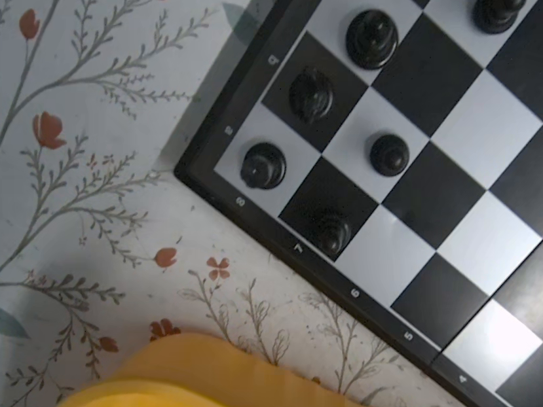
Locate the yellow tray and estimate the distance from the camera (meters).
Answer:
(198, 393), 0.159 meters

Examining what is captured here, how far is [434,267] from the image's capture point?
18.7 cm

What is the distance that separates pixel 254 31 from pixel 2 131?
12.6cm

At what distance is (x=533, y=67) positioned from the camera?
0.552 feet

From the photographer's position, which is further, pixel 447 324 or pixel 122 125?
pixel 122 125

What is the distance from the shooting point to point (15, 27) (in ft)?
0.705

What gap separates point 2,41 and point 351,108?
0.516 feet

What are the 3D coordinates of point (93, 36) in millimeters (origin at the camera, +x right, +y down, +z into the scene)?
(-76, -66, 210)

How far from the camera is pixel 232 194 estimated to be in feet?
0.641

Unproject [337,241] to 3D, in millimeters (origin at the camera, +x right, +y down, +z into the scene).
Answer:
(27, 15, 173)

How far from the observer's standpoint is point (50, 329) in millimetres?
239

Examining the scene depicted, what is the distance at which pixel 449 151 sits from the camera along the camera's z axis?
17.8cm

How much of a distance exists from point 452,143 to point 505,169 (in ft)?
0.080

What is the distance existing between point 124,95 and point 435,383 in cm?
19.8

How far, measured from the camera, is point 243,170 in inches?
7.36

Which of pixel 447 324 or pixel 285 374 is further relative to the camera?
pixel 285 374

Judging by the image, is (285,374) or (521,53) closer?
(521,53)

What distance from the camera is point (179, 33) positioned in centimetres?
20.4
